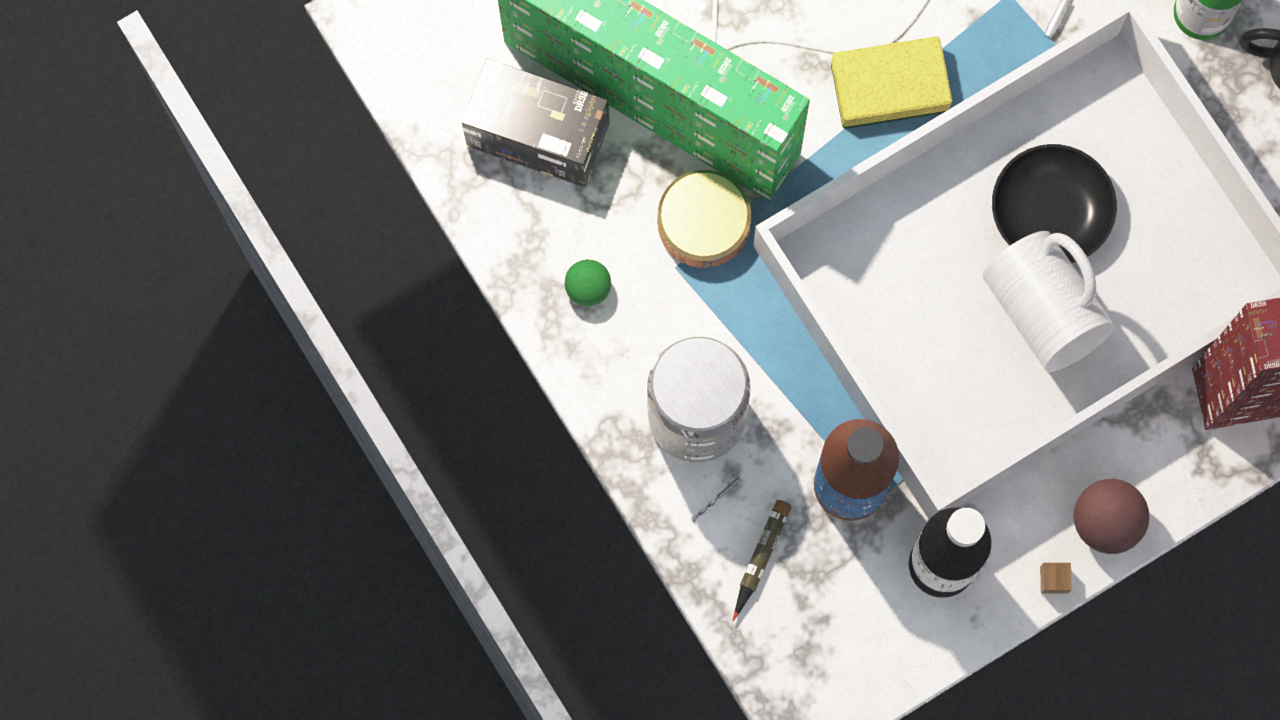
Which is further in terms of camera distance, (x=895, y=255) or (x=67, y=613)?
(x=67, y=613)

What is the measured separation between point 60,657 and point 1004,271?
1.31 m

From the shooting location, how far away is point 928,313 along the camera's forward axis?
9.466 feet

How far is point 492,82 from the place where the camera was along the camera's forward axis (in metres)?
2.85

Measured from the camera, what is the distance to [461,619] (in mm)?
3586

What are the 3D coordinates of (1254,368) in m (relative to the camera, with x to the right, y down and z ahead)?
(0.507, 0.007, 2.624)

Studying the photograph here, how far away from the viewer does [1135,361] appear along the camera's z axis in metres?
2.88

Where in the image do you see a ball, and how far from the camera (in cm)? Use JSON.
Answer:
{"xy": [587, 282], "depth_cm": 285.4}

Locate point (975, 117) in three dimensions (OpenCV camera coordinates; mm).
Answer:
(306, -221, 2905)

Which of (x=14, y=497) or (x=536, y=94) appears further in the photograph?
(x=14, y=497)

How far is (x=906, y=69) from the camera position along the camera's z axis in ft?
9.52

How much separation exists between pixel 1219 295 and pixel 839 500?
0.42m

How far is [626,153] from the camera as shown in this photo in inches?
115.05

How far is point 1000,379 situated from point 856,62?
0.32 metres

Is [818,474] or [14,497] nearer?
[818,474]

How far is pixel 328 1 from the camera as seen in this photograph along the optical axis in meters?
2.95

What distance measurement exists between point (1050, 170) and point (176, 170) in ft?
3.96

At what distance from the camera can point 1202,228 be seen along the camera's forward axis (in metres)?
2.90
